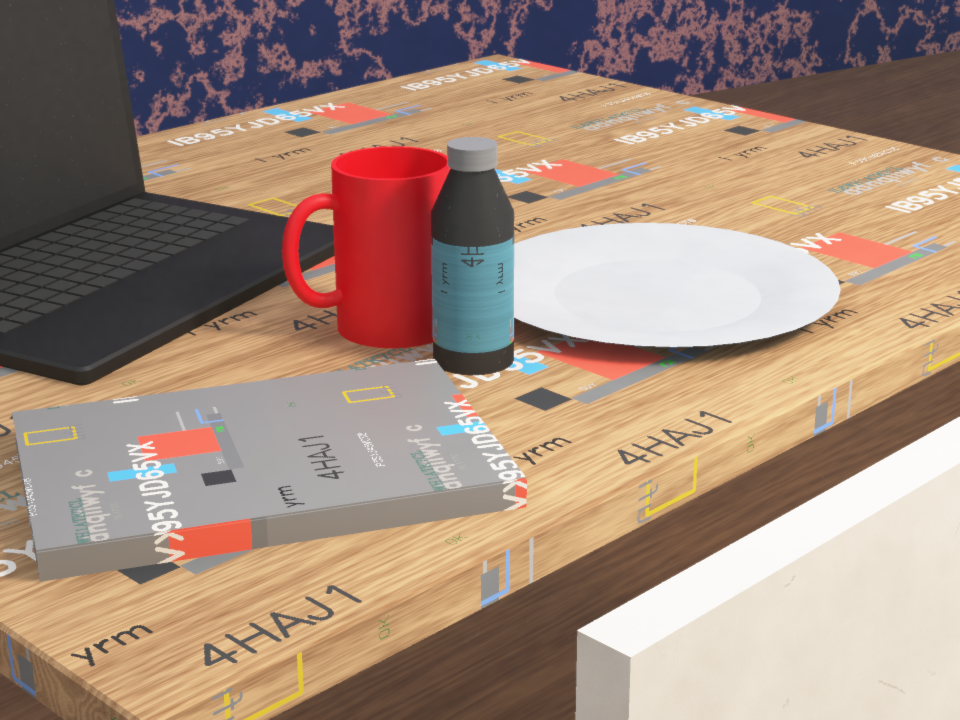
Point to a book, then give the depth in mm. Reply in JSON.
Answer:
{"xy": [255, 467], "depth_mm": 916}

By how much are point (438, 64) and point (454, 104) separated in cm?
254.0

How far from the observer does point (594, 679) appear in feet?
1.635

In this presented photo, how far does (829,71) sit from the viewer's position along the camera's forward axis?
191.63 inches

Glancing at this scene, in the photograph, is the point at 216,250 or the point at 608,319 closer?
the point at 608,319

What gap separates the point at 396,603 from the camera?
823 millimetres

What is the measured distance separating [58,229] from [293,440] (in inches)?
17.02

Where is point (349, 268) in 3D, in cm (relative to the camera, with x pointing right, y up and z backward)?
(-8.3, 5.8, -110.3)

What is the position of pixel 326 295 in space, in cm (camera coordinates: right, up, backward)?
(-9.8, 4.1, -111.6)

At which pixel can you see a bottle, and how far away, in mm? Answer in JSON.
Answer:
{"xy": [472, 263], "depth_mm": 1043}

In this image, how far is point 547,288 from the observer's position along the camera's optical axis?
119.6cm

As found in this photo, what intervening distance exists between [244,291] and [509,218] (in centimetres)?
22.7

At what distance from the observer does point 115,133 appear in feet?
4.434

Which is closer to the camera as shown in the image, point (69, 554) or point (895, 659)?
point (895, 659)

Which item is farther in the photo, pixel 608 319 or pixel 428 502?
pixel 608 319

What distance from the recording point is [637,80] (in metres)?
4.518

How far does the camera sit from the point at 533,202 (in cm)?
139.6

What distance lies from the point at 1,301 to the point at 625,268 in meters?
0.429

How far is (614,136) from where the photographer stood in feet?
5.174
